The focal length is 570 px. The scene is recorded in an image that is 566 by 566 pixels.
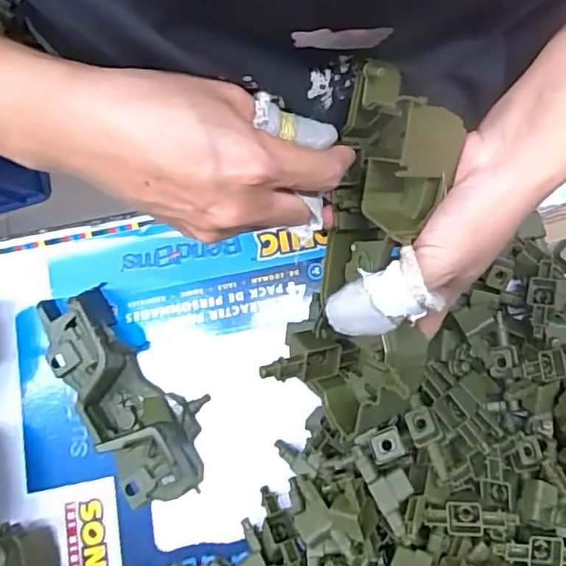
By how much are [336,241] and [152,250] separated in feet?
0.803

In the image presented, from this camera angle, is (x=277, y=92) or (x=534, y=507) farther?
(x=534, y=507)

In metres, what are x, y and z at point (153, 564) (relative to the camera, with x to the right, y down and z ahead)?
(-0.091, 0.210, 0.488)

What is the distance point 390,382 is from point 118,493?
30.3cm

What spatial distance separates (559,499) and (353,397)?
16.3cm

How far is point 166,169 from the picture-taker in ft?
0.749

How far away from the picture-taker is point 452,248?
0.242 meters

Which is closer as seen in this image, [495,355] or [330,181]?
[330,181]

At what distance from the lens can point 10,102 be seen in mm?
228

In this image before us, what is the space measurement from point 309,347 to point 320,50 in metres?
0.158

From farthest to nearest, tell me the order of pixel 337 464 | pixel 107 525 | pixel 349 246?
pixel 107 525 → pixel 337 464 → pixel 349 246

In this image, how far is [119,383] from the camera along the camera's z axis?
0.496 metres

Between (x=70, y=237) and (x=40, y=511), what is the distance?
0.215m

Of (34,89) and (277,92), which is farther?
(277,92)

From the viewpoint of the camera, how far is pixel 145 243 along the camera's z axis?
0.506 meters

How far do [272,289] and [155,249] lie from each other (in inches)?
4.15

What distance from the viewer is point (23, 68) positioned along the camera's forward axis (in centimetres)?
22.7

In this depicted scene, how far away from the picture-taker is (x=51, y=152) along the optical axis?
238mm

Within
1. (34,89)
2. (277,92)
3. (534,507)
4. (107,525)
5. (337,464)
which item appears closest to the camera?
(34,89)

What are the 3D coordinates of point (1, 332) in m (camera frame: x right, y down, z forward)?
(-0.225, 0.036, 0.527)

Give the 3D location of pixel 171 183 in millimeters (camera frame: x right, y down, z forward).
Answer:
(-42, -41, 233)

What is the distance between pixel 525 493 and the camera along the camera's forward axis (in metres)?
0.371

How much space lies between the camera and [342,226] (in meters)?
0.296
